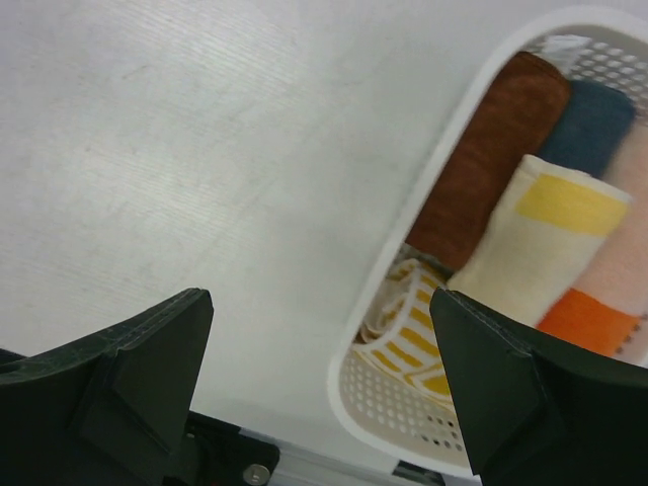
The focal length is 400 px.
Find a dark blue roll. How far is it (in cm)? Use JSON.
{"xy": [598, 127], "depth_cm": 27.8}
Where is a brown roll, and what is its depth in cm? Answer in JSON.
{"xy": [487, 151], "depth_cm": 27.9}
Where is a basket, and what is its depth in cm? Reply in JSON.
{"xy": [395, 417], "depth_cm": 35.6}
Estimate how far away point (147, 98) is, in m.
0.323
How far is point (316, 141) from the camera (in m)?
0.339
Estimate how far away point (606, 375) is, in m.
0.067
